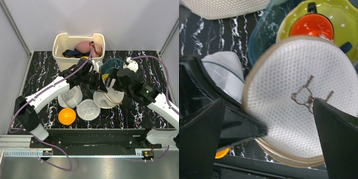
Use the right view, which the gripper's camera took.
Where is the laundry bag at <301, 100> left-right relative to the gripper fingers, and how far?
4.0 cm to the right.
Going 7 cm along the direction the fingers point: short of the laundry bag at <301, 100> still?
No.
